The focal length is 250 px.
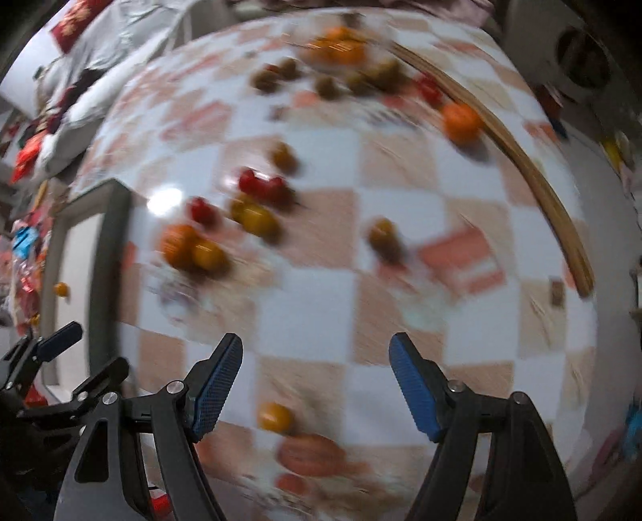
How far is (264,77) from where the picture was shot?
20.2cm

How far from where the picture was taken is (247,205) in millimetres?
174

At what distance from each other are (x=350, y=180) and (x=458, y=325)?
0.440ft

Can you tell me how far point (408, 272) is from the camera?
161 mm

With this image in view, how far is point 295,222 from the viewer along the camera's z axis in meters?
0.18

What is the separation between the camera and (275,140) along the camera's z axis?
20.1 centimetres

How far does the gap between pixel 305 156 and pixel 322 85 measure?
3.37 inches

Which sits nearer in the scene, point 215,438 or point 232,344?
point 232,344

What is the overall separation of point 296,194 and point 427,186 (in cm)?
10.4

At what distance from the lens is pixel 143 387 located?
0.589 ft

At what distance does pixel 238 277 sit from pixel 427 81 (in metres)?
0.26

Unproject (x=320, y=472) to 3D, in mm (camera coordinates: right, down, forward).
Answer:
(4, 151, 142)

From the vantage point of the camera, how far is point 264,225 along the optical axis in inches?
6.68

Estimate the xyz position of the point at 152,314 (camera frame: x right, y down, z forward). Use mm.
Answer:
(-150, 38, 190)

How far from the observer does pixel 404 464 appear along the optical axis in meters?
0.13

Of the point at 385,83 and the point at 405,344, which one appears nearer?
the point at 405,344

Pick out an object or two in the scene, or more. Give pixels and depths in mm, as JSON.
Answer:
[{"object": "lone yellow fruit", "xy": [275, 417], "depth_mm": 143}]

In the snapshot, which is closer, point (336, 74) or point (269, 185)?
point (269, 185)
